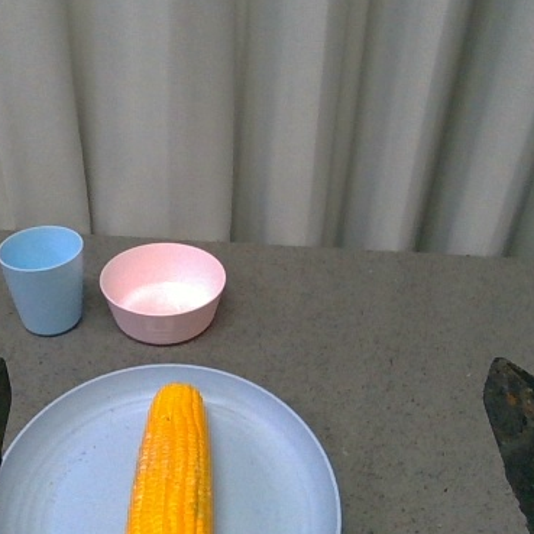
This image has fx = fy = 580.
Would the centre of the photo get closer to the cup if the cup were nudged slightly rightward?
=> yes
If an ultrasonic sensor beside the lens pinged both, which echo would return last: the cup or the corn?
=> the cup
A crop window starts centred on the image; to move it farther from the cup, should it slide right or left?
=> right
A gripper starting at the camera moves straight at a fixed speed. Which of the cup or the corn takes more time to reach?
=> the cup
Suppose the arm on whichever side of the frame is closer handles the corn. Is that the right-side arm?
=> no
